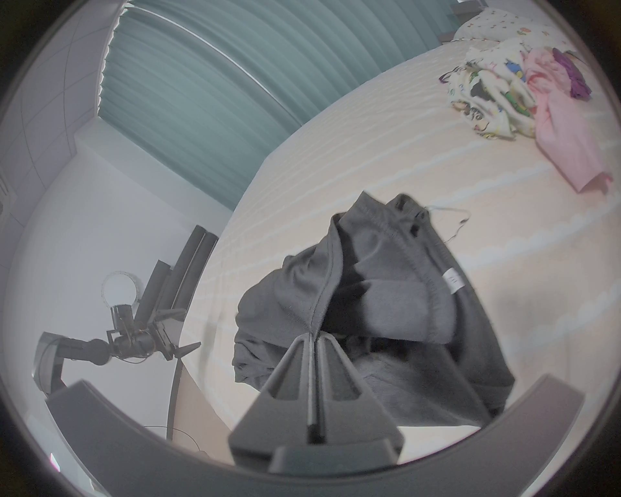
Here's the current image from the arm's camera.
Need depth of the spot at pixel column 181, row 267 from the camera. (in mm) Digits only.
1715
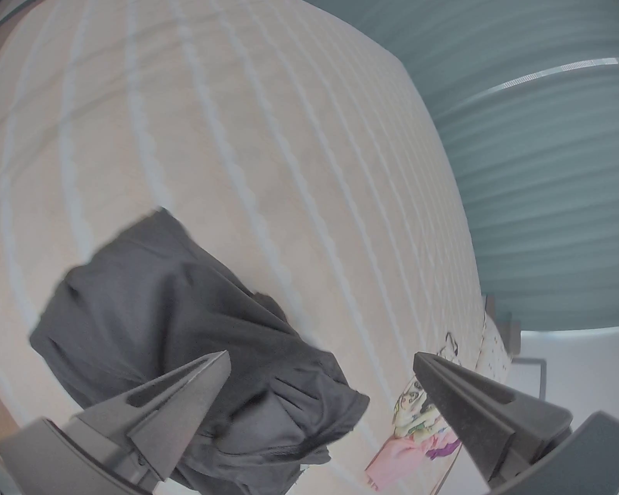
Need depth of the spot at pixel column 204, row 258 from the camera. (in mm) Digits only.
148
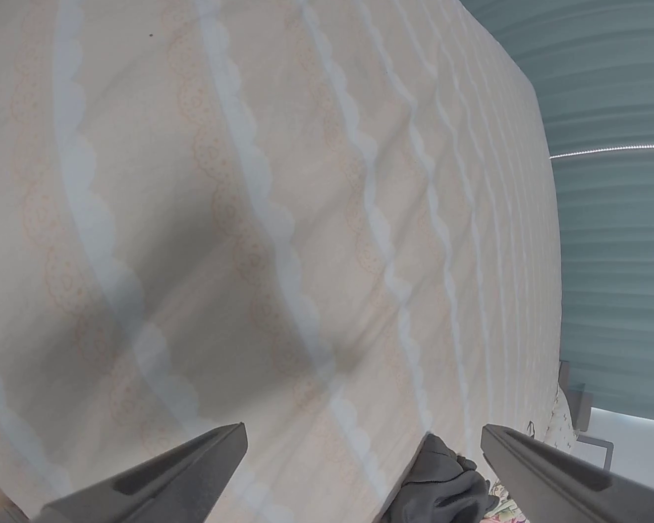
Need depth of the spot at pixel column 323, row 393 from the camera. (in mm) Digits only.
143
